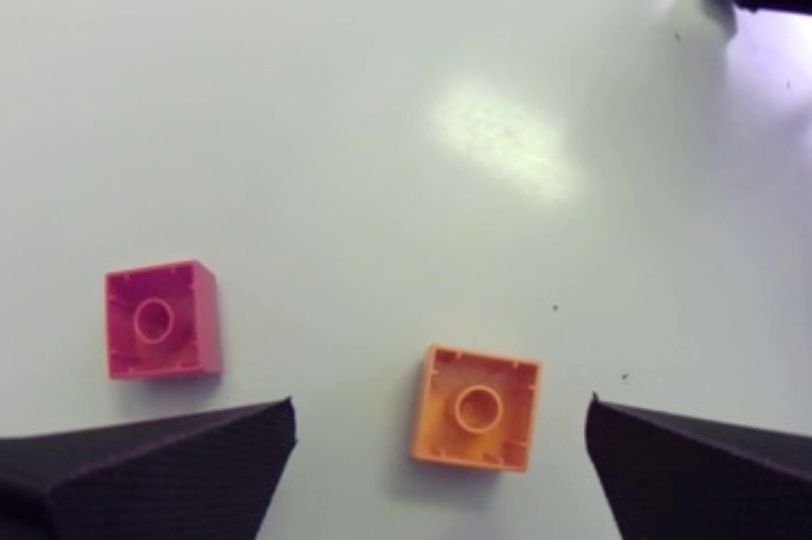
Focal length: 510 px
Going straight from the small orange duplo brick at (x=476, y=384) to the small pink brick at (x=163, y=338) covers 0.089 m.
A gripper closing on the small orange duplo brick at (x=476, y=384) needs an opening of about 0.031 m.
